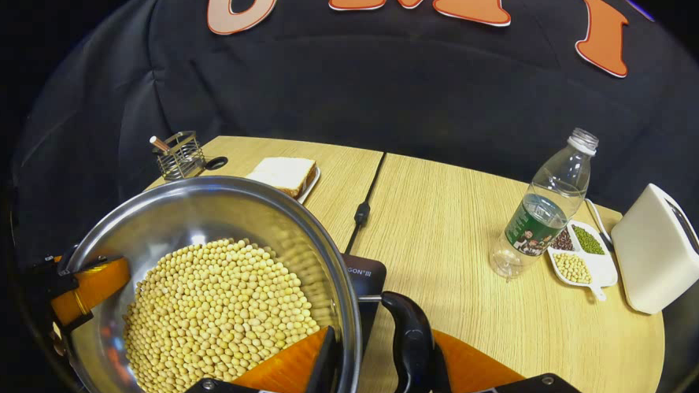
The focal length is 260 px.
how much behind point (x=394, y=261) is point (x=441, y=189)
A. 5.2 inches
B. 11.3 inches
A
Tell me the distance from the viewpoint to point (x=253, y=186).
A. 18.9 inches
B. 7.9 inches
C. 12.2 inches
B
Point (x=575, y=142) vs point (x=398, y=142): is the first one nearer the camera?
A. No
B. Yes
B
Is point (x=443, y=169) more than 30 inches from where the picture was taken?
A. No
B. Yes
A
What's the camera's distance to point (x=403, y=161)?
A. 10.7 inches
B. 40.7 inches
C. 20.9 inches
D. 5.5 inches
C
